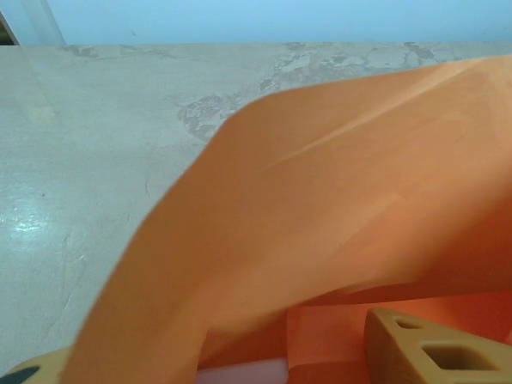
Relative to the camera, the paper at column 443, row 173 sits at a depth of 3.2 inches.
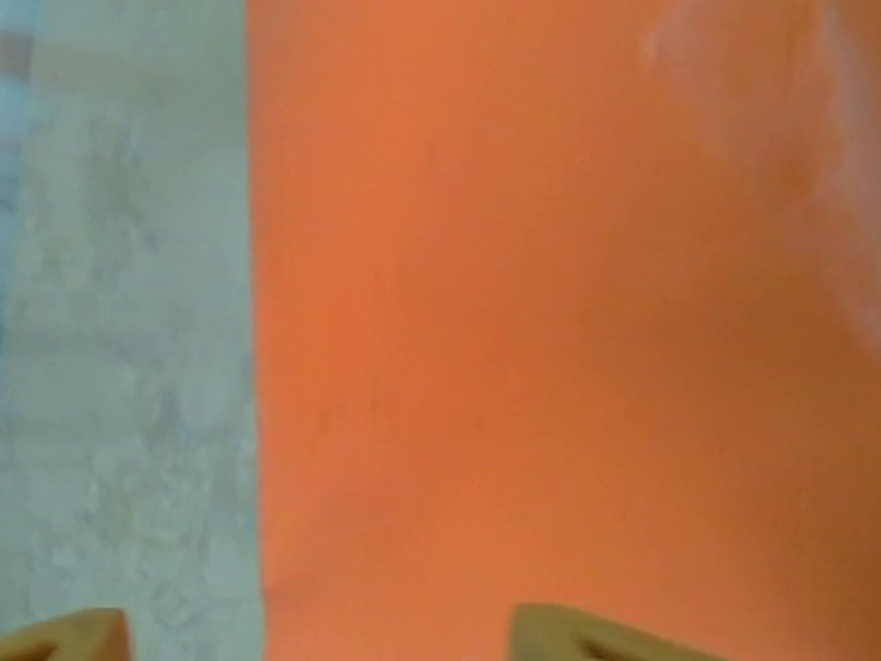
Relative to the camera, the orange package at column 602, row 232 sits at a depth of 5.0 inches.
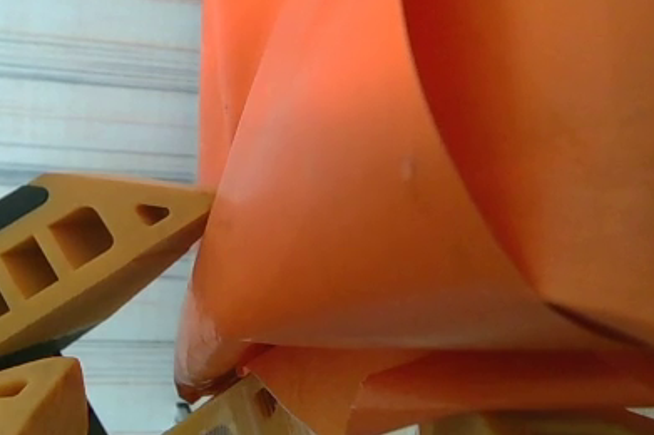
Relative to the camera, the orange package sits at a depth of 1.6 inches.
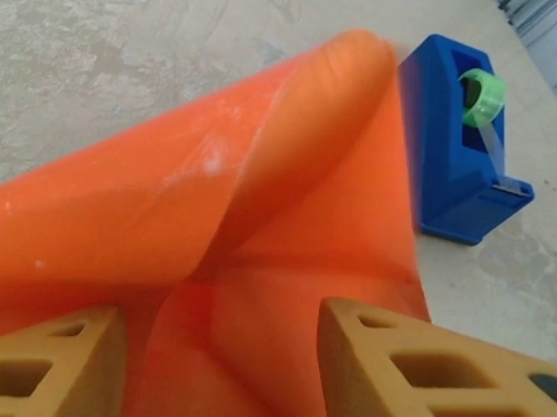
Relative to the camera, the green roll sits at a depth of 14.1 inches.
